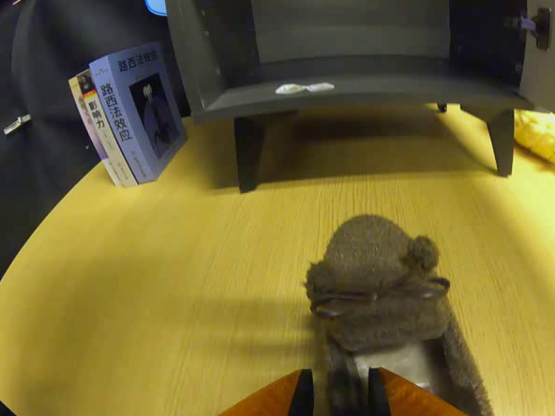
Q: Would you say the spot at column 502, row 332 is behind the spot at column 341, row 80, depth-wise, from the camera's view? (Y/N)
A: N
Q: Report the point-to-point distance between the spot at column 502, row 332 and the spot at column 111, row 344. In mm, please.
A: about 334 millimeters
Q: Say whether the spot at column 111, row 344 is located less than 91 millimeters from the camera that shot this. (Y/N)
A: N
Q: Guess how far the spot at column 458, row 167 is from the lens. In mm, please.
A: about 353 millimeters
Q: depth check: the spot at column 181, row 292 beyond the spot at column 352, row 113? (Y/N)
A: N
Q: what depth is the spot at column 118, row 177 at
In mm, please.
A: about 461 millimeters
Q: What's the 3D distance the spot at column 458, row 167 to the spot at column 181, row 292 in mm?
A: about 372 millimeters
